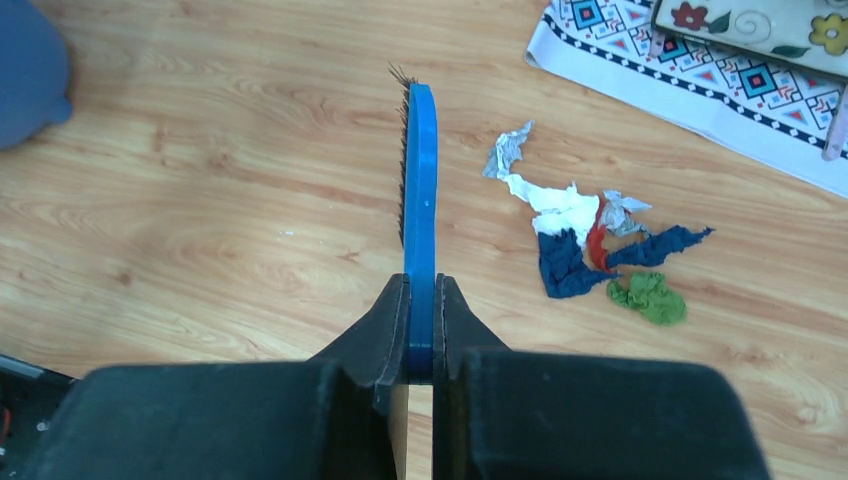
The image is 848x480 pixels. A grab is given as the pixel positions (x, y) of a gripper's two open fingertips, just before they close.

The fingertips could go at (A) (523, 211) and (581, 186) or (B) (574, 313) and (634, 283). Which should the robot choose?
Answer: A

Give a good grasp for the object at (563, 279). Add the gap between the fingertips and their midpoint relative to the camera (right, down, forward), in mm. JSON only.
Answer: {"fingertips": [[517, 225], [587, 187]], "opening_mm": 82, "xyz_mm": [137, -32, 441]}

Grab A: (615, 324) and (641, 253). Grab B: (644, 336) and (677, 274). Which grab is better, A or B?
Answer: B

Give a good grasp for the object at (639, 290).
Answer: [[633, 324], [668, 268]]

